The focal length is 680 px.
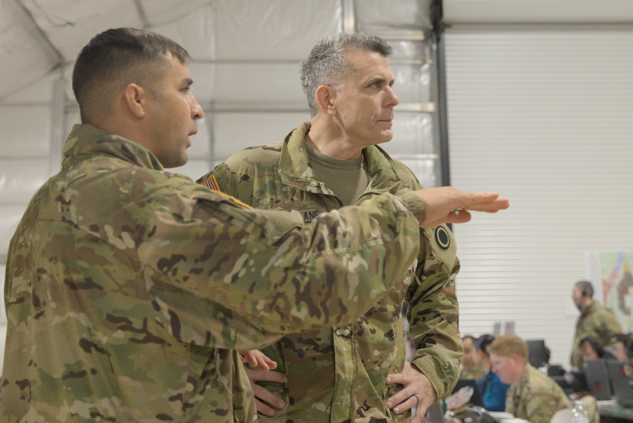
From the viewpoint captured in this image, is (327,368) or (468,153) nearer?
(327,368)

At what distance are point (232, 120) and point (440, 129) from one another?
2716mm

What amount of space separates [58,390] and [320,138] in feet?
4.32

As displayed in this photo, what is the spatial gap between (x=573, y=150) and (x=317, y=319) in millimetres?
9220

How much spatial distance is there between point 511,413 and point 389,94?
14.5 ft

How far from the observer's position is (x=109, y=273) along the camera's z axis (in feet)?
4.14

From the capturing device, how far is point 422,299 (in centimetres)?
230

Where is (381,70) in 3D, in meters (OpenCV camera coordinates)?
(0.22, -0.48, 2.33)

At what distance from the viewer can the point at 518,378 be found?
19.4ft

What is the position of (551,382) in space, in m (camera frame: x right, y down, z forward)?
(1.84, 1.34, 5.34)

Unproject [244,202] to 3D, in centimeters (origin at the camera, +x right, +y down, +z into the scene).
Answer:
(-23, -3, 215)

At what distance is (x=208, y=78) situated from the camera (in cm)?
879

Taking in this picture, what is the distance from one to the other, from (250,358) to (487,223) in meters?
8.07

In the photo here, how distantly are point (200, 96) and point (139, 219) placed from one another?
7.73 m

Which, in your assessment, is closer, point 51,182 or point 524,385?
point 51,182

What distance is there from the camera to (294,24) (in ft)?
29.5

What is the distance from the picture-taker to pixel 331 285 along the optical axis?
1.23 meters

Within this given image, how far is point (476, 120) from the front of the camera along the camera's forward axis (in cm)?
952

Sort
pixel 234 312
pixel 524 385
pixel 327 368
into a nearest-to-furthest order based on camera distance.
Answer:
pixel 234 312 < pixel 327 368 < pixel 524 385

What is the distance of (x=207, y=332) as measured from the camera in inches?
49.6

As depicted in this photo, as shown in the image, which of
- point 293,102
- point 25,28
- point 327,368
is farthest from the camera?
point 293,102

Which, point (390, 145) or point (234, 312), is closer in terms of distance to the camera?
point (234, 312)

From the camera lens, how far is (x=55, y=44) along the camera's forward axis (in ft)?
27.3
